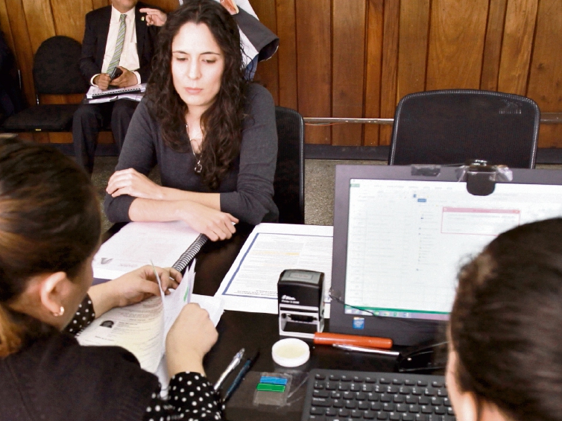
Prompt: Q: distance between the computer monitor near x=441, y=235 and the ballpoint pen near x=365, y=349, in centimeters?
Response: Roughly 23 cm in a straight line.

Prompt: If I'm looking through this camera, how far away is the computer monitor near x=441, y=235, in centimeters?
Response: Roughly 110 cm.

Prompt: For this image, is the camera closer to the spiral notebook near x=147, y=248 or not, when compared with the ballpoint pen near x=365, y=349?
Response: no

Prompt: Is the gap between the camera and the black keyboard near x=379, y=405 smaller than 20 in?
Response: no

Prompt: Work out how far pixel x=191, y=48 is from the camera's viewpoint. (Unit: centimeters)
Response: 175 cm.

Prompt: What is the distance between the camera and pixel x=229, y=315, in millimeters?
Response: About 1271 mm.

